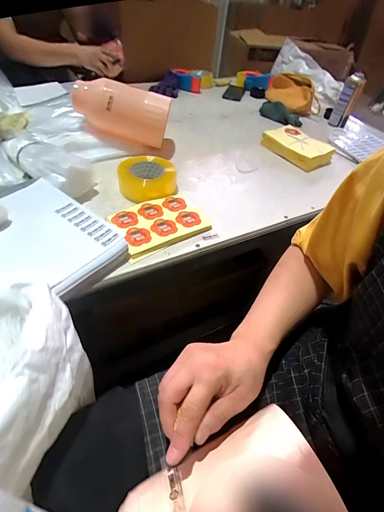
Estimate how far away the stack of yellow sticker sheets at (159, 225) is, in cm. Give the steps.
Opposite edges: (129, 259), (210, 222)
Physical size ~ 19.0 cm
Size in the image = sqrt((210 - 129)**2 + (259 - 222)**2) = 89 px
Focal length ~ 270 px
Distance = focal length * physical size / size in the image = 270 * 19.0 / 89 = 57.6 cm
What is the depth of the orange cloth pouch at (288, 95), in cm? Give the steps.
Opposite edges: (270, 81), (312, 101)
Physical size ~ 18.2 cm
Size in the image = sqrt((312 - 270)**2 + (101 - 81)**2) = 47 px
Distance = focal length * physical size / size in the image = 270 * 18.2 / 47 = 104.6 cm
